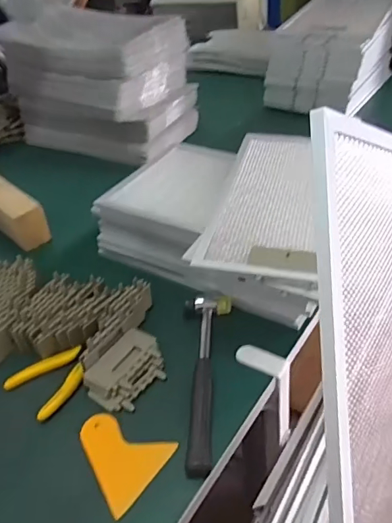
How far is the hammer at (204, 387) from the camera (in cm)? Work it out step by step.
Edge pixels: (207, 297), (204, 477)
Physical size parallel to the image plane ≈ 20.8 cm
Size in the image = sqrt((207 - 204)^2 + (477 - 297)^2) = 180 px
Focal length ≈ 480 px
Depth = focal length * physical size / size in the image = 480 * 20.8 / 180 = 55.5 cm
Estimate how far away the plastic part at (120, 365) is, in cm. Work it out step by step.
Edge pixels: (89, 397), (155, 337)
Physical size parallel to the image plane ≈ 10.3 cm
Size in the image = sqrt((155 - 89)^2 + (397 - 337)^2) = 89 px
Depth = focal length * physical size / size in the image = 480 * 10.3 / 89 = 55.6 cm
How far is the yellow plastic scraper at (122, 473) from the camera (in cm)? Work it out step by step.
Edge pixels: (176, 442), (114, 519)
Physical size parallel to the image plane ≈ 10.1 cm
Size in the image = sqrt((176 - 114)^2 + (519 - 442)^2) = 99 px
Depth = focal length * physical size / size in the image = 480 * 10.1 / 99 = 49.0 cm
